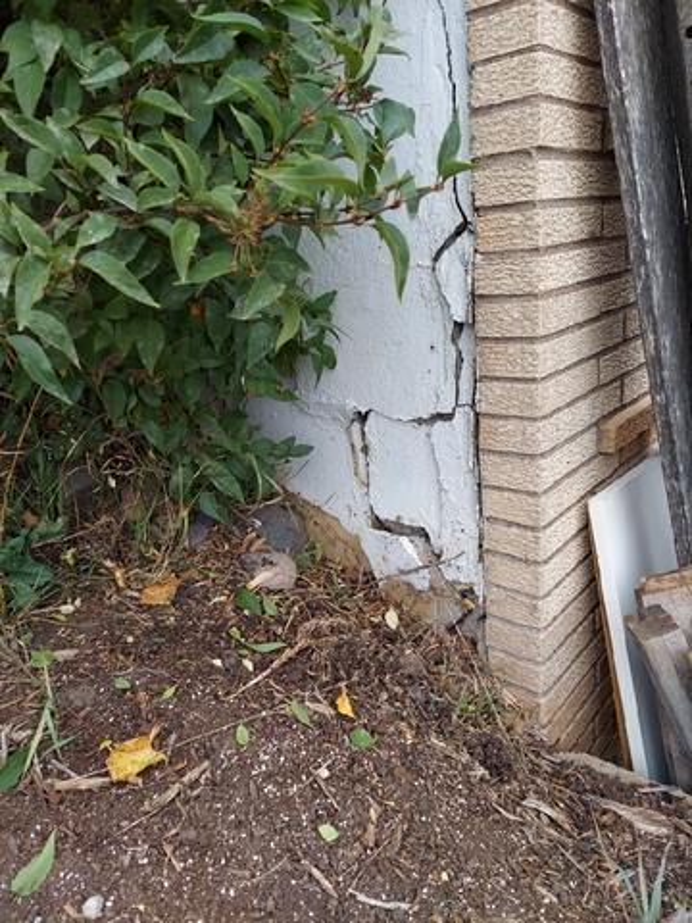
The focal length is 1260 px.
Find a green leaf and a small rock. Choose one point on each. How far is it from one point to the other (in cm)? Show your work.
Green leaf: at (310, 177), depth ≈ 126.4 cm
Small rock: at (281, 527), depth ≈ 197.0 cm
Gap across the image ≈ 39.2 cm
Depth gap = 197.0 - 126.4 = 70.6 cm
Distance = √(gap across the image² + depth gap²) = √(39.2² + 70.6²) = 80.8 cm
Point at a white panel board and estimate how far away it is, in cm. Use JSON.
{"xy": [619, 577], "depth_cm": 183.8}
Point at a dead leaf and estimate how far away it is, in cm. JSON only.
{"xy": [639, 818], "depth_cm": 164.3}
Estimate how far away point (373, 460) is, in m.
1.88
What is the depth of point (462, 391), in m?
1.74
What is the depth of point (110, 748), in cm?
153.6
